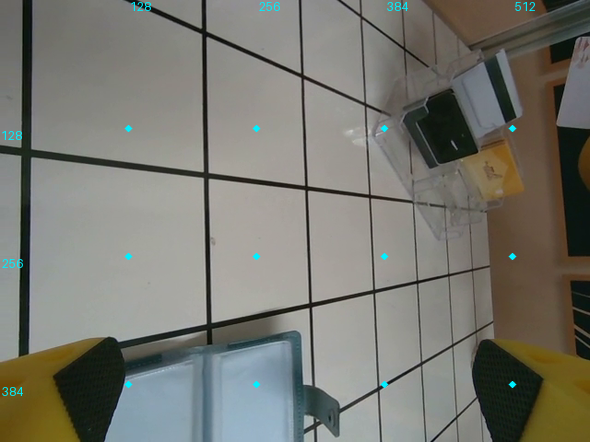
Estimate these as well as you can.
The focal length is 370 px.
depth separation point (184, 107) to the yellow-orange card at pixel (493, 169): 209 millimeters
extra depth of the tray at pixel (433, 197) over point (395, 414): 103 millimeters
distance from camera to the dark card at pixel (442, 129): 395 millimeters
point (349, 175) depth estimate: 362 millimeters
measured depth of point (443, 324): 500 millimeters
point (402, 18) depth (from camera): 469 millimeters
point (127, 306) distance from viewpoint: 202 millimeters
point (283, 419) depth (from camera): 254 millimeters
